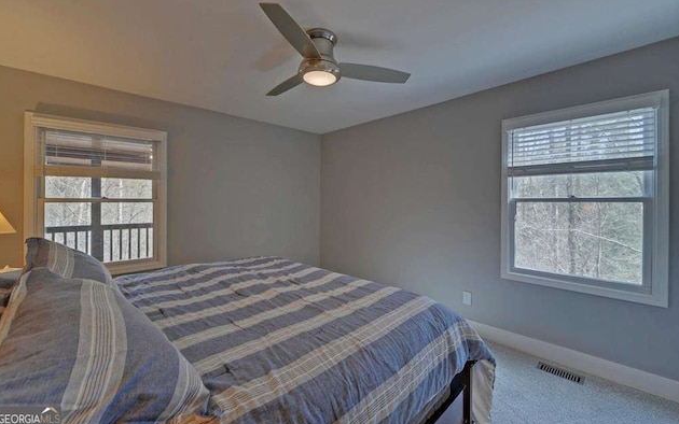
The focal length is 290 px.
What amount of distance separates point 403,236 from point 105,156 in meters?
3.30

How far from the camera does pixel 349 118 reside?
3822 millimetres

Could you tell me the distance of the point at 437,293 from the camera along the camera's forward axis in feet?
10.6

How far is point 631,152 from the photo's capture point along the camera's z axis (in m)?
2.11

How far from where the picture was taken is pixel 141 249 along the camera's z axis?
315cm

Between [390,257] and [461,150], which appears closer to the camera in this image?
[461,150]

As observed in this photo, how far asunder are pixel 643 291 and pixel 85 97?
4910 mm

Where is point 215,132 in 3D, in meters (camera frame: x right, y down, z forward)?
(-1.51, -0.96, 3.55)

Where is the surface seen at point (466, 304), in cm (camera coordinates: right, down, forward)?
(132, 96, 301)

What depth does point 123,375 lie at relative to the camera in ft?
2.16

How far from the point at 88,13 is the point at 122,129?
4.49 feet

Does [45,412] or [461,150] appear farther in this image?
[461,150]

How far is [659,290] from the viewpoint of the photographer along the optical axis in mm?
1986

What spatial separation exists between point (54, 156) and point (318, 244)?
3197 mm

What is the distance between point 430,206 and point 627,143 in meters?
1.66

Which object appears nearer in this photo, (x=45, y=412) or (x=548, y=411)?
(x=45, y=412)

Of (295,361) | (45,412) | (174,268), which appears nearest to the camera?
(45,412)

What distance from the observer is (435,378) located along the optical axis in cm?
132

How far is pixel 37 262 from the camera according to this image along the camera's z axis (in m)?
1.28

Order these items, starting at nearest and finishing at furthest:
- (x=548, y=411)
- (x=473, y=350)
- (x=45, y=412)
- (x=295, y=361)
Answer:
1. (x=45, y=412)
2. (x=295, y=361)
3. (x=473, y=350)
4. (x=548, y=411)

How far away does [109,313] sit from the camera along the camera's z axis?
0.85 metres

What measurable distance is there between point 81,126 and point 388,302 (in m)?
3.16

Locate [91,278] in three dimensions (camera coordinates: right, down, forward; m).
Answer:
(-1.11, 0.30, 1.31)
